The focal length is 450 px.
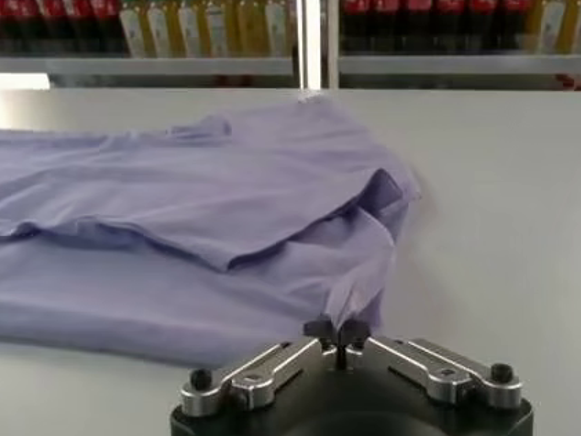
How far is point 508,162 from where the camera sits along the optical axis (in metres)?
0.40

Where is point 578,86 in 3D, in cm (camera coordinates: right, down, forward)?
(76.4, -34.9, 113.9)

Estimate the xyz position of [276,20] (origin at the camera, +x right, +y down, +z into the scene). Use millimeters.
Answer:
(-30, -469, 1084)

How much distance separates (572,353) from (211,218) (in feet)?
0.76

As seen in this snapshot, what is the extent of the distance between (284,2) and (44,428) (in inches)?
41.30

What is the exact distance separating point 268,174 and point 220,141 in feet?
0.29

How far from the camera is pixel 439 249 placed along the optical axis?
11.86 inches

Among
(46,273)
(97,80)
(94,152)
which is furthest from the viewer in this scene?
(97,80)

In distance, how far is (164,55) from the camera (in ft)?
3.86

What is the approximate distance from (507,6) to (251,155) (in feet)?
2.84

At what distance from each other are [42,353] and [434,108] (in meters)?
0.46

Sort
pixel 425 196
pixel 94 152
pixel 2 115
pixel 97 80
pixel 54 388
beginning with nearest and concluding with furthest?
pixel 54 388 → pixel 425 196 → pixel 94 152 → pixel 2 115 → pixel 97 80

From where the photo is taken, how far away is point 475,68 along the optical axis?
3.376 ft

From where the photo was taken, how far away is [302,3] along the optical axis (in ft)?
3.12

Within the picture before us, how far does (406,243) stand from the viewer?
311 mm

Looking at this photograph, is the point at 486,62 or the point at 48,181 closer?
the point at 48,181

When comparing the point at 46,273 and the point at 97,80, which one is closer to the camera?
the point at 46,273

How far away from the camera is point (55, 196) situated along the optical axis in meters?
0.37

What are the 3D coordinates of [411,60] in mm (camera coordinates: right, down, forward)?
(287, -371, 1048)

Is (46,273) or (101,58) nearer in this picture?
(46,273)

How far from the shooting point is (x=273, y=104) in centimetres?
57.6

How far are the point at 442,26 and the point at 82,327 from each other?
1.03 meters

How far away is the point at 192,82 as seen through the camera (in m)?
1.38
